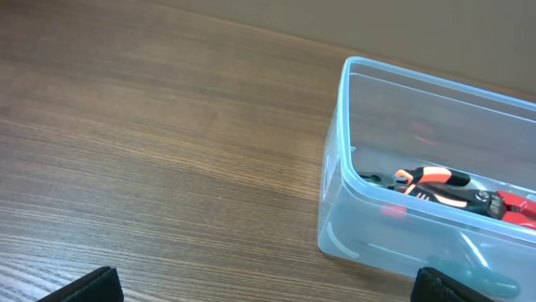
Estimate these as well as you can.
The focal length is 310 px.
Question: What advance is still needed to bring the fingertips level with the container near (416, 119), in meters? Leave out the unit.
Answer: 0.270

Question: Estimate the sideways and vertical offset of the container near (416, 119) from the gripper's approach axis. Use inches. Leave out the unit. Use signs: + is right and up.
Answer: (6.5, -1.1)

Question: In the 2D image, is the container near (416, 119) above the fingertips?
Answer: yes

